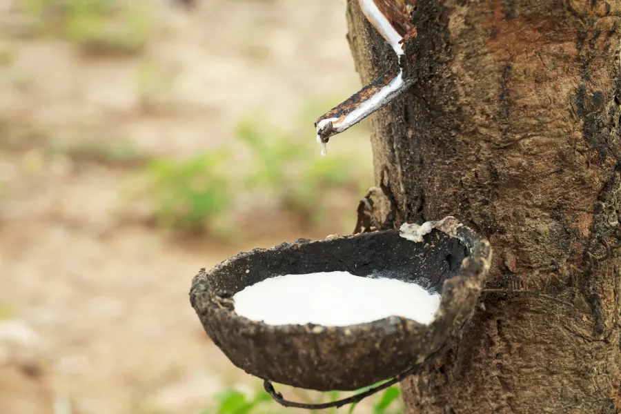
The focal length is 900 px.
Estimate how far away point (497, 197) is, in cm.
43.3
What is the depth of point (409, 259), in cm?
43.9
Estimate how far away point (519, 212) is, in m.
0.432
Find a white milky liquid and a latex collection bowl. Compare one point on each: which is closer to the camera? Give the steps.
White milky liquid: at (334, 301), depth ≈ 40.7 cm
Latex collection bowl: at (357, 343), depth ≈ 35.1 cm
Depths: 35.1 < 40.7
Closer to the camera: latex collection bowl
